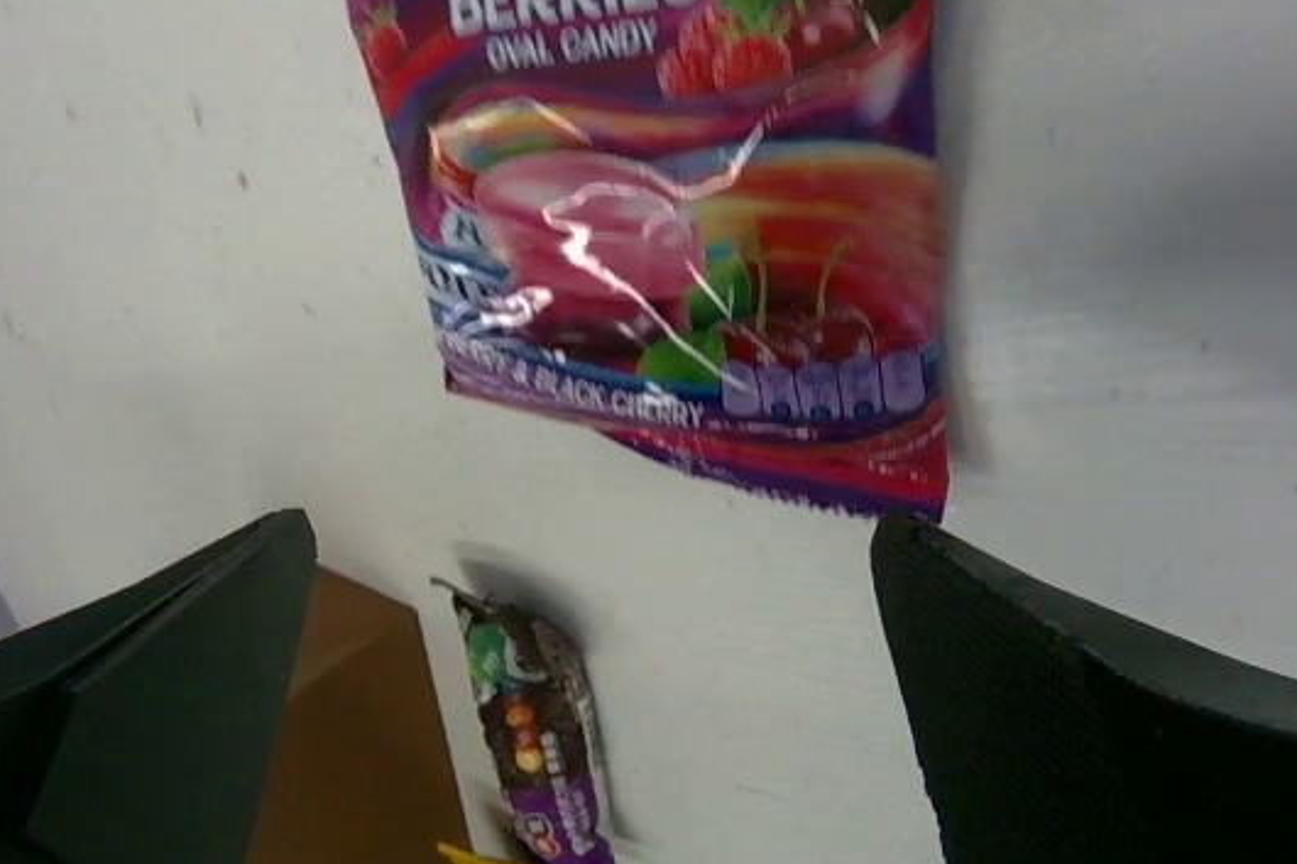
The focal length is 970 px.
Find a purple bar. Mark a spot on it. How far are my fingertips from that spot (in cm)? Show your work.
Where the fingertips would meet: at (585, 513), depth ≈ 14.9 cm
Purple bar: at (546, 737), depth ≈ 30.9 cm
Ahead = object depth − fingertip depth = 30.9 − 14.9 = 16.0 cm
Right of the fingertips ≈ -1.4 cm
Down from the fingertips ≈ 9.2 cm
Total distance = √(ahead² + right² + down²) = √(16.0² + (-1.4)² + 9.2²) = 18.5 cm
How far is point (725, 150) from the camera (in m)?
0.179
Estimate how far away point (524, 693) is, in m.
0.304
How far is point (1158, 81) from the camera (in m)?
0.156
